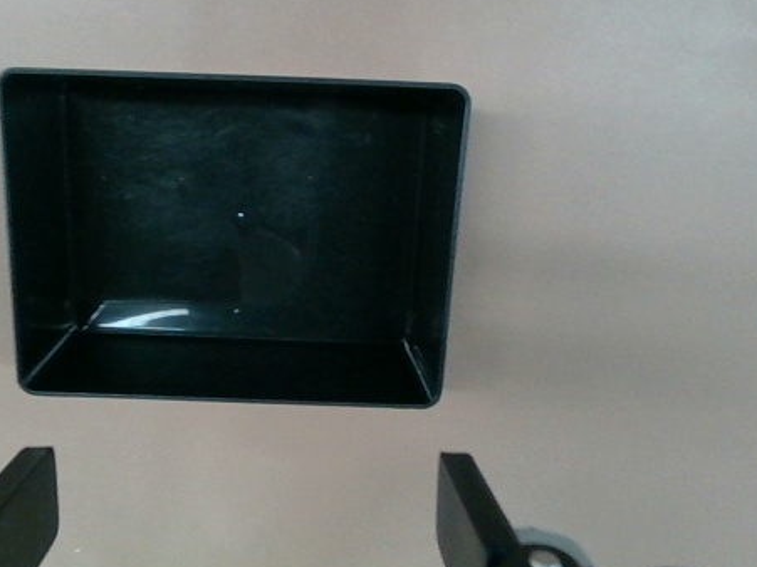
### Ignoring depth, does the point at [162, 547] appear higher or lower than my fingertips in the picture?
lower

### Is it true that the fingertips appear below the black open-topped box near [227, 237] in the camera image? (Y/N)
Y

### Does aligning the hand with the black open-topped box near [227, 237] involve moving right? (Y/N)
N

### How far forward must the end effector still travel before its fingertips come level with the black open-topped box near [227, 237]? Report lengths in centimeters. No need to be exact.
40 centimeters

